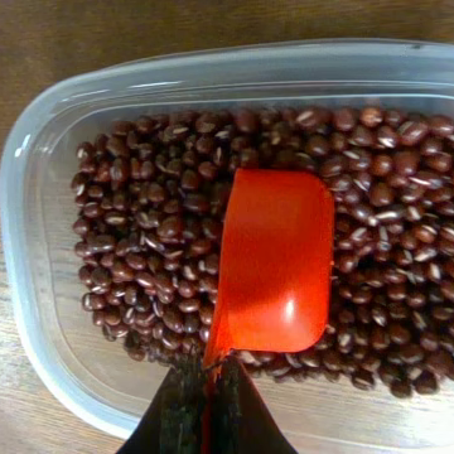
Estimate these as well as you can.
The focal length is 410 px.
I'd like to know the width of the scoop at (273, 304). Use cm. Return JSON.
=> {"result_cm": 3}
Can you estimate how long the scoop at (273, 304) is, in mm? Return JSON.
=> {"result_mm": 50}
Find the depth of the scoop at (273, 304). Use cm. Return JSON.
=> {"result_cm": 10}
